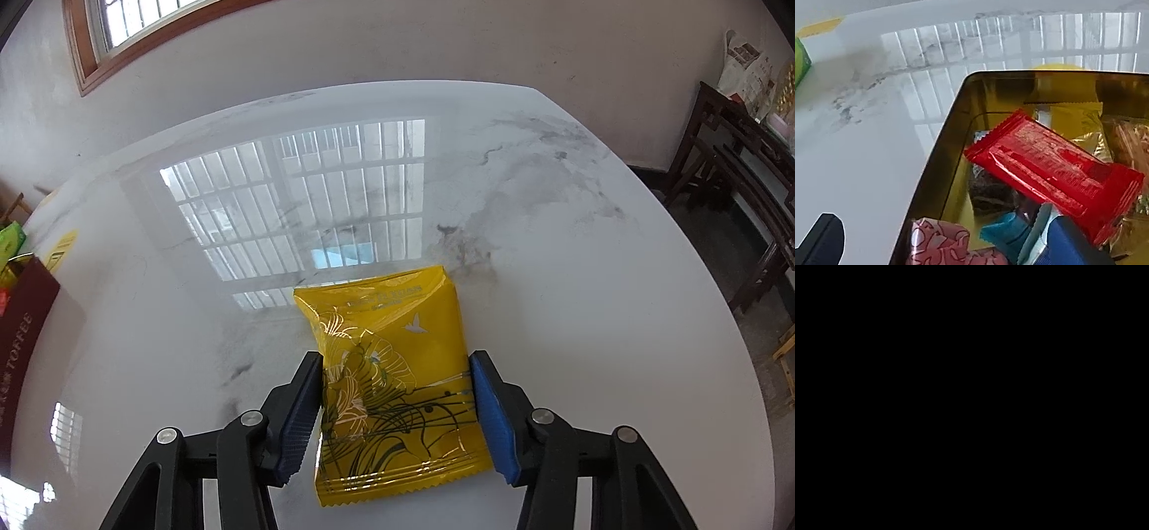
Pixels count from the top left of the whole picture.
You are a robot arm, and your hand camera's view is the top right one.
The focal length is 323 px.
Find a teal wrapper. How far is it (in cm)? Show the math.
Position in the image: (1003, 235)
Opposite edges: (996, 249), (1024, 218)
Apparent span = sqrt((1024 - 996)**2 + (249 - 218)**2) = 42 px
Real span ~ 2.5 cm
Distance from the camera = focal length * real span / apparent span = 323 * 2.5 / 42 = 19.2 cm
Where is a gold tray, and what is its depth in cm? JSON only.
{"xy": [937, 154], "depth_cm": 22.4}
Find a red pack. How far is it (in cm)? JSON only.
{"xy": [1052, 168], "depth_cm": 19.1}
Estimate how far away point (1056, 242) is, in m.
0.094
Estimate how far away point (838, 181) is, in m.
0.294
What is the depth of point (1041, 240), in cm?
16.1
